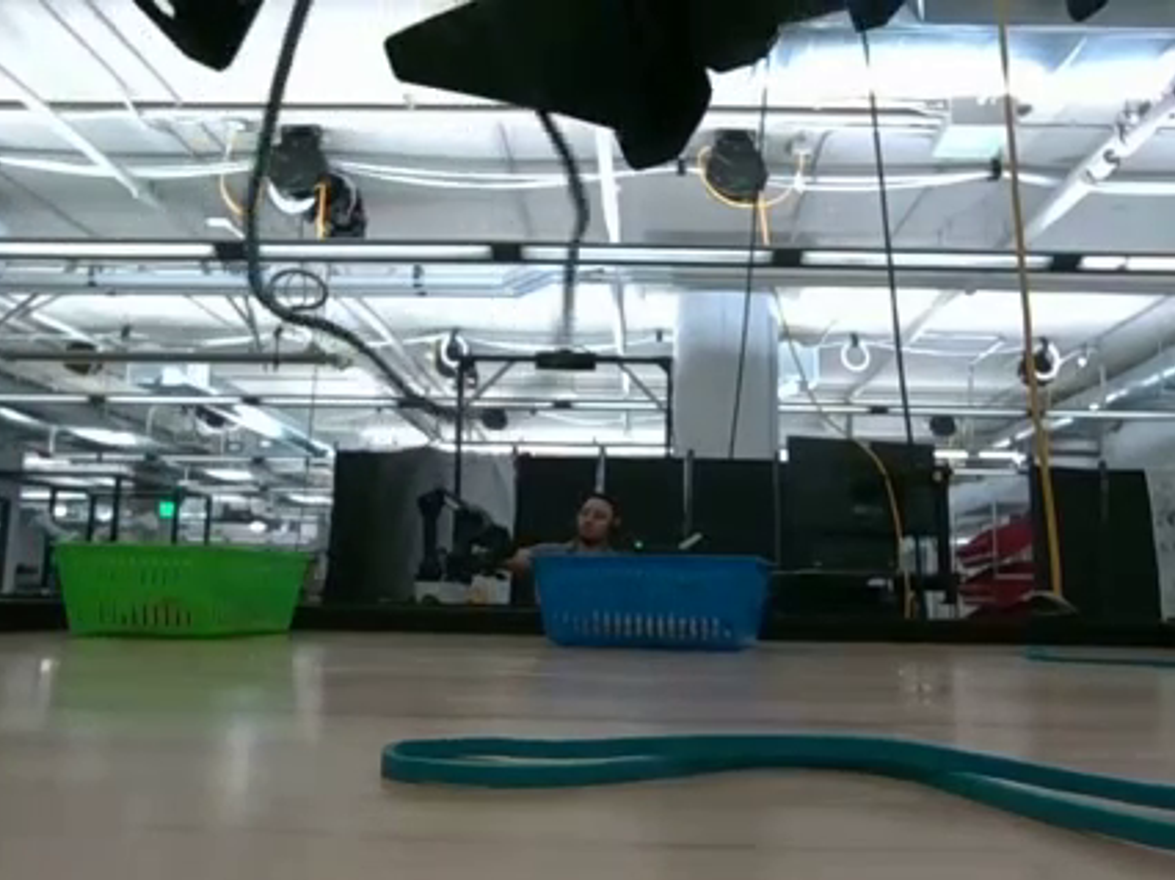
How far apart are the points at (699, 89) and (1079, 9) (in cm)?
11.8
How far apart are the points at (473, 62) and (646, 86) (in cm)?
8.7
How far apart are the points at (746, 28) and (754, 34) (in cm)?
0.3
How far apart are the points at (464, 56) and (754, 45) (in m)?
0.083
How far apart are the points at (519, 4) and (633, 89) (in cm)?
4.0
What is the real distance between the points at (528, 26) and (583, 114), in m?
0.029
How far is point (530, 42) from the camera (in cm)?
26.1
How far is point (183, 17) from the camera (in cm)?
28.0
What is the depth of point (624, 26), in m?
0.274
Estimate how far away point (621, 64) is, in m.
0.269
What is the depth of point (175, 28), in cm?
28.9
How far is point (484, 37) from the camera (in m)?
0.257
